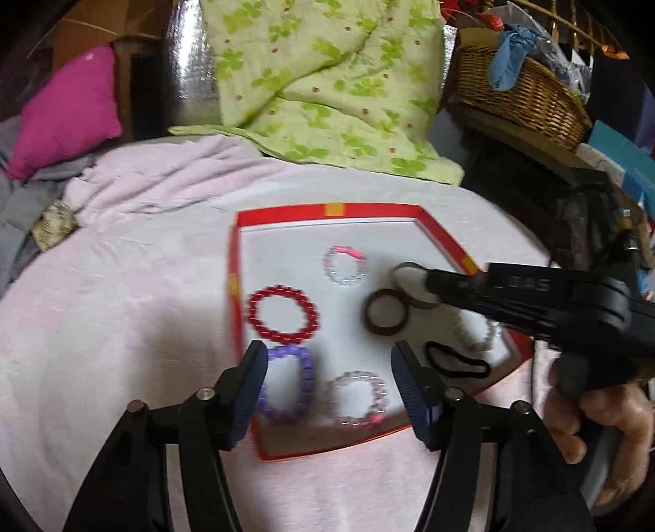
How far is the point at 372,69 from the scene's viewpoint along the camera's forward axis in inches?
23.21

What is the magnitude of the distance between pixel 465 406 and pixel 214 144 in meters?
0.501

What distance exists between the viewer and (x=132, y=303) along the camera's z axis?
0.202m

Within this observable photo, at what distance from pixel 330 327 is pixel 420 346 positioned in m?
0.082

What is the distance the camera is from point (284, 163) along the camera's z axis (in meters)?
0.492

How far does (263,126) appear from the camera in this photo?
0.629 m

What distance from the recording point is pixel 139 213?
351mm

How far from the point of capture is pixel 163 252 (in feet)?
0.857

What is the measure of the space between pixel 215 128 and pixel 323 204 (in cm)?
42.0

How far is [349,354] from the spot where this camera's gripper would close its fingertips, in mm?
72

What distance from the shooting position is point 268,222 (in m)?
0.304

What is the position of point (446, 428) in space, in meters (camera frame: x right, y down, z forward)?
(0.036, 0.045, 0.061)

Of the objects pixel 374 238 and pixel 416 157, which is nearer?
pixel 374 238

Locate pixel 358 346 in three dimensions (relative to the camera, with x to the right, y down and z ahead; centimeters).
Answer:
(2.6, 5.4, 20.2)

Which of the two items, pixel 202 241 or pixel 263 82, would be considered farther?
pixel 263 82

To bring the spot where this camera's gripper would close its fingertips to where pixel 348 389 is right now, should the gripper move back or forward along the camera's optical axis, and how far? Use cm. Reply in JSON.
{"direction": "forward", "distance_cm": 4.4}

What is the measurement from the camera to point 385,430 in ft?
0.502

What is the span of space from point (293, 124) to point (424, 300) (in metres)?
0.620

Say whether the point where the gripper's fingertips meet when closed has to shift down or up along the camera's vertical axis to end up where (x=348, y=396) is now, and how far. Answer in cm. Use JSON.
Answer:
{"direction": "down", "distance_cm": 5.0}

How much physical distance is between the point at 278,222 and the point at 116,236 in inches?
10.57

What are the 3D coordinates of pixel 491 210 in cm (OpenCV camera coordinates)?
(42.3, -18.2, 52.7)

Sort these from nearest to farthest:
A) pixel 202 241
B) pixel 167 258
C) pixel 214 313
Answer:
pixel 214 313 → pixel 167 258 → pixel 202 241

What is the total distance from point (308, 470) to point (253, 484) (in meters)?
0.038

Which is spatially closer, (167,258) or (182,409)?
(182,409)

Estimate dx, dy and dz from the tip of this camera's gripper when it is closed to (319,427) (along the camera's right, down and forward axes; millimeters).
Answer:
(-5, 66, 22)

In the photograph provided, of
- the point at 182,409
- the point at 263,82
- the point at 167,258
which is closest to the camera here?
the point at 182,409

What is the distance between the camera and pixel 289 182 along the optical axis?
1.470 feet
